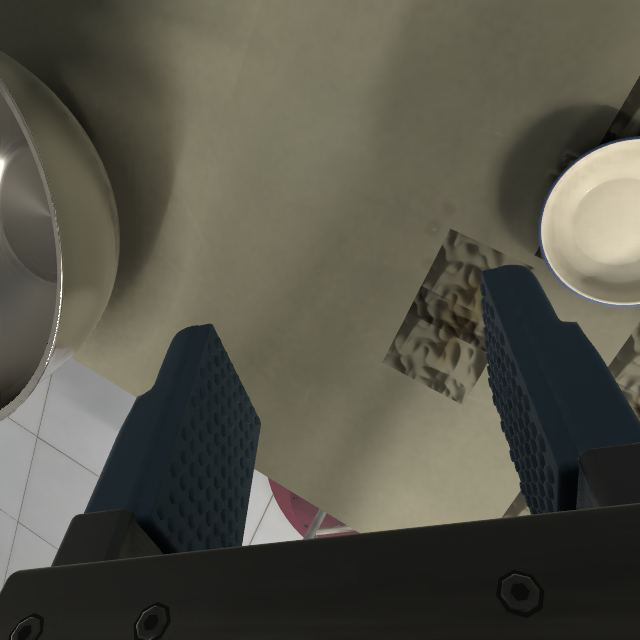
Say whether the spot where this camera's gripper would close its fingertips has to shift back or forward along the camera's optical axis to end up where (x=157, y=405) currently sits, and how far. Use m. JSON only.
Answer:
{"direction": "back", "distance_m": 0.026}

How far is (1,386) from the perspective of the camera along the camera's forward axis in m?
0.369

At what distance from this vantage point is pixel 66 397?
1.647m

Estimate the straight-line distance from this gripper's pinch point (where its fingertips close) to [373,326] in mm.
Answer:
221

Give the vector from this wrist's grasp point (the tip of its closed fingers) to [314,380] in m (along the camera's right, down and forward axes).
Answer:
(-0.013, 0.035, 0.245)

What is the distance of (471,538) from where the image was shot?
6.1 centimetres

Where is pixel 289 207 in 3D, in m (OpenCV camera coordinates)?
(-0.021, -0.076, 0.349)

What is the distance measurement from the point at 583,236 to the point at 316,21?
0.203 metres

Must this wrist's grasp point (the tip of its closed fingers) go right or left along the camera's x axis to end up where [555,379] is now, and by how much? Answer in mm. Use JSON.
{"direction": "right", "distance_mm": 29}

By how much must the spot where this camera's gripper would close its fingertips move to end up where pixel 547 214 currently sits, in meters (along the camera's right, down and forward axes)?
(0.113, -0.066, 0.146)

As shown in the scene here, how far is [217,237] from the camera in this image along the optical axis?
14.65 inches

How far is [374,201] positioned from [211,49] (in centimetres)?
14.7

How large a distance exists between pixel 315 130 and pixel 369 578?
1.015ft

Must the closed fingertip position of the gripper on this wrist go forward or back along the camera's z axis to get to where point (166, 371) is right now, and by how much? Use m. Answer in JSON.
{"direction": "back", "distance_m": 0.017}

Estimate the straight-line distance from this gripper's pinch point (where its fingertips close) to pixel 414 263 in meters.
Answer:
0.211

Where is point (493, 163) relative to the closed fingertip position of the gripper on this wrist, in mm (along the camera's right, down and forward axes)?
(92, -100, 171)

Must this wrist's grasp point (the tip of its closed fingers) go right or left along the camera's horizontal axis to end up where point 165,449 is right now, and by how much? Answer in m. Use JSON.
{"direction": "left", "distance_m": 0.038}

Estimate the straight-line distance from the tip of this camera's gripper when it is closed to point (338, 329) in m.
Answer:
0.229

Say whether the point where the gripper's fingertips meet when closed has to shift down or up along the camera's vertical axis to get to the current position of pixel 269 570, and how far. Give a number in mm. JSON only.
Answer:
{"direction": "down", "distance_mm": 22}

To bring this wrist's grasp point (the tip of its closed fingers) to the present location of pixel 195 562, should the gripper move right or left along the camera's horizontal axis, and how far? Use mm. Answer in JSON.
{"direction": "left", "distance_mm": 26}
